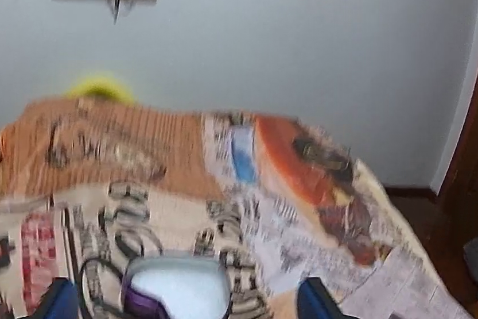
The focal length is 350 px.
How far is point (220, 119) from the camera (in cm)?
87.1
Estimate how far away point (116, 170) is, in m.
0.570
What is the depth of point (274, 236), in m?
0.474
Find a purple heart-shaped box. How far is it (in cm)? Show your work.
Location: (182, 293)
Opposite edges: (123, 302), (229, 305)
Size in the image = √((229 - 123)² + (305 - 302)²) = 106 px
True size ≈ 9.5 cm
Depth = focal length × true size / size in the image = 350 × 9.5 / 106 = 31.4 cm
